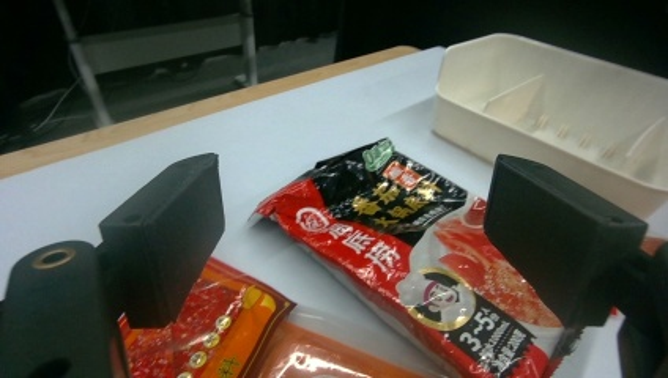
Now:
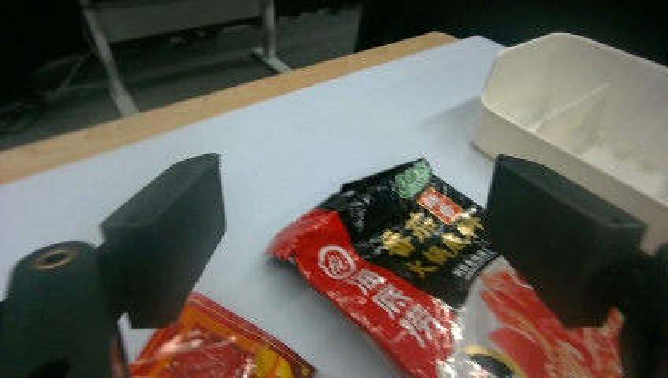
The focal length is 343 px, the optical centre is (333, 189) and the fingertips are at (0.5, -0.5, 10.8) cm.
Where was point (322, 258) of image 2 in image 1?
[299, 216]
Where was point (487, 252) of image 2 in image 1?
[443, 208]
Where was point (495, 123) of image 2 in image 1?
[449, 108]
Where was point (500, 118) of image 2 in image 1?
[452, 104]
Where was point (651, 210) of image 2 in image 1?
[592, 173]
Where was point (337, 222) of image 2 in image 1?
[312, 189]
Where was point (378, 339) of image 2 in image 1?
[347, 269]
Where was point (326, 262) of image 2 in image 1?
[303, 219]
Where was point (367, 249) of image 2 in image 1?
[339, 211]
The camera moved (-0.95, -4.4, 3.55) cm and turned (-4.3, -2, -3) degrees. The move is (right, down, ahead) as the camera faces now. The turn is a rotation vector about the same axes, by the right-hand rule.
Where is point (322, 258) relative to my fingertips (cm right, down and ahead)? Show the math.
Match in image 1: (299, 216)
Lens distortion: small
Without the rotation = (299, 216) rotated by (4.3, 2, 3) degrees = (310, 189)
Shift in y = 189 − 258 = -69 px
Pixels from centre = 189 − 189 = 0 px
Depth = (focal length × move down − pixels from centre × move ahead) ÷ shift = (343 × (-4.4) − 0 × 3.55) ÷ (-69) = (-1509.2 − 0) ÷ (-69) = -1509.2 ÷ (-69) = 21.9 cm
Right of the camera = (x − centre x) × depth ÷ focal length = (322 − 333) × 21.9 ÷ 343 = -0.7 cm
Down from the camera = (y − centre y) × depth ÷ focal length = (258 − 189) × 21.9 ÷ 343 = 4.4 cm
Offset = (right, down, depth) − fingertips = (-0.7, 4.4, 21.9) − (0.5, -0.5, 10.8) = (-1.2, 4.9, 11.1) cm
Between the fingers? no
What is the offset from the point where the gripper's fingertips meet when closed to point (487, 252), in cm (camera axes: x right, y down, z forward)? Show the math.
Match in image 1: (443, 208)
Lens distortion: small
Without the rotation = (443, 208) rotated by (4.3, 2, 3) degrees = (456, 188)
Shift in y = 188 − 252 = -64 px
Pixels from centre = 188 − 189 = -1 px
Depth = (focal length × move down − pixels from centre × move ahead) ÷ shift = (343 × (-4.4) − (-1) × 3.55) ÷ (-64) = (-1509.2 − (-3.55)) ÷ (-64) = -1505.65 ÷ (-64) = 23.5 cm
Right of the camera = (x − centre x) × depth ÷ focal length = (487 − 333) × 23.5 ÷ 343 = 10.6 cm
Down from the camera = (y − centre y) × depth ÷ focal length = (252 − 189) × 23.5 ÷ 343 = 4.3 cm
Offset = (right, down, depth) − fingertips = (10.6, 4.3, 23.5) − (0.5, -0.5, 10.8) = (10.1, 4.8, 12.7) cm
Between the fingers? no
